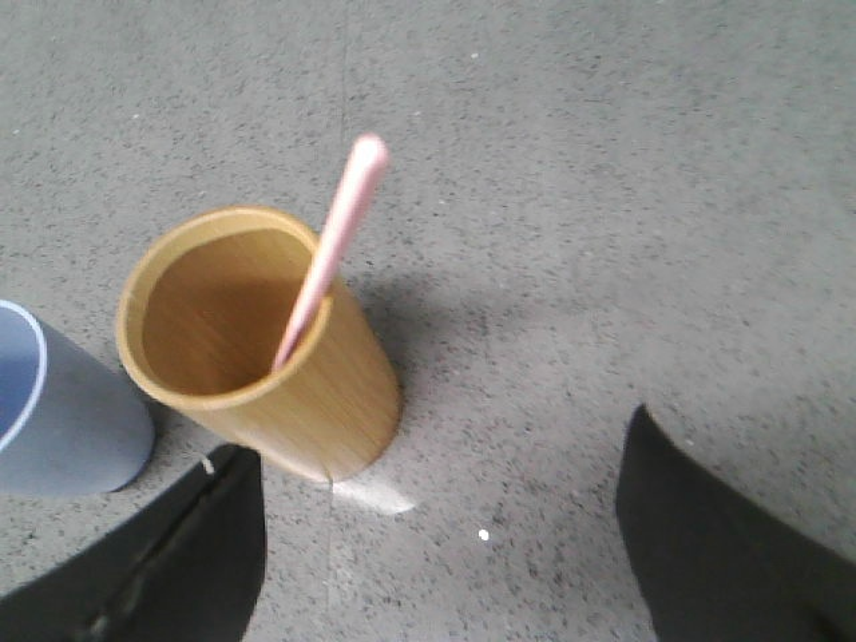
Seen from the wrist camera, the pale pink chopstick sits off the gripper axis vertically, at 49 millimetres up.
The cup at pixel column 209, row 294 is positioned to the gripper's left.
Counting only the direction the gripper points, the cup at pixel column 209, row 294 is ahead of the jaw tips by 169 millimetres.
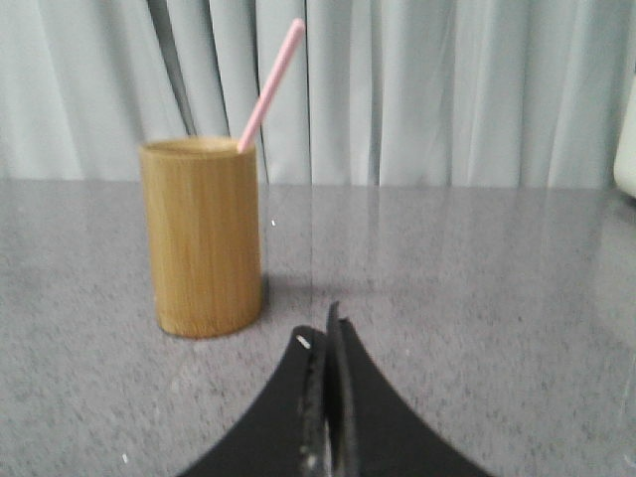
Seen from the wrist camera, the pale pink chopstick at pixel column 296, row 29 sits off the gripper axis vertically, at 79 millimetres up.
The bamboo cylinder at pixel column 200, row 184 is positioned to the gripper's left.
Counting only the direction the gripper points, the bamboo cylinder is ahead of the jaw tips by 208 millimetres.
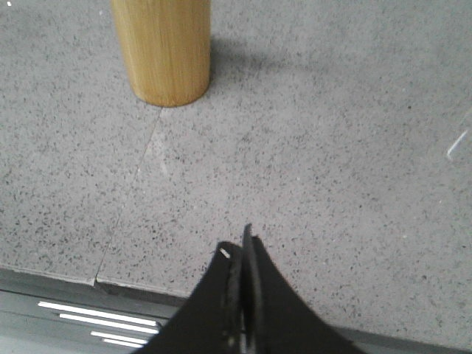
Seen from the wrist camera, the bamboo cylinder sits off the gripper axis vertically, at 69 millimetres up.
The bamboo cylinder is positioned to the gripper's left.
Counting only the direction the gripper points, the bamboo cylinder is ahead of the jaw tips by 198 millimetres.
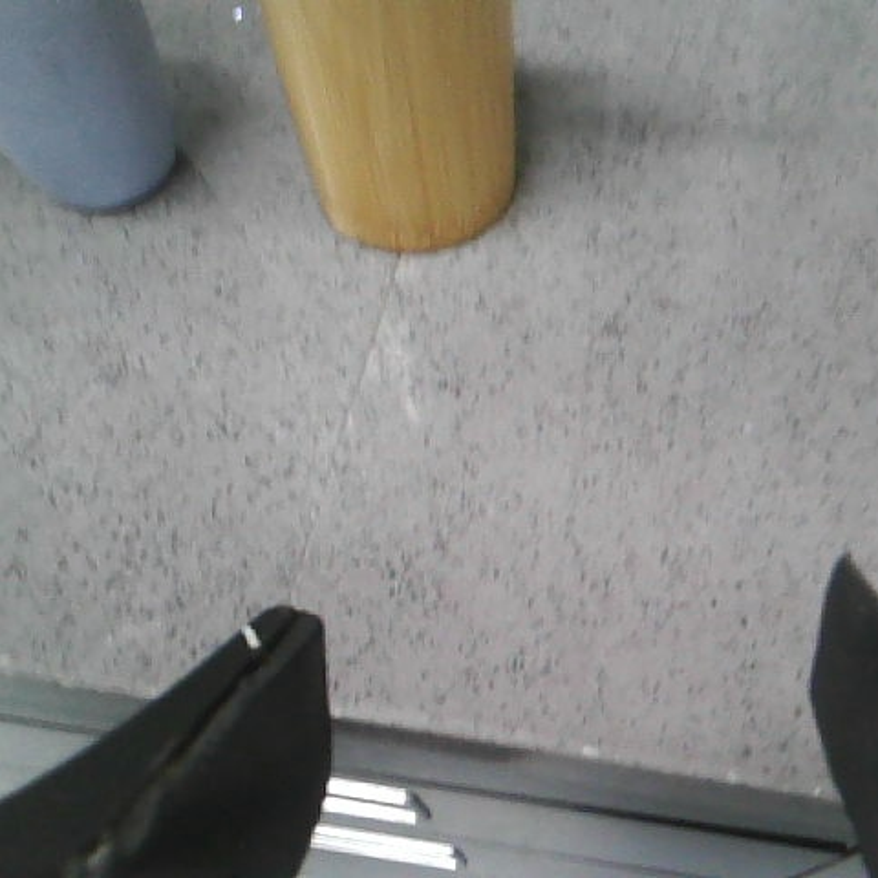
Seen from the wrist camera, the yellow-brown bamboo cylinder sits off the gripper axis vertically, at 70 millimetres up.
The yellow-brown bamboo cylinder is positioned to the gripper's left.
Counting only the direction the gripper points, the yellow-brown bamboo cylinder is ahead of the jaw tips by 199 millimetres.
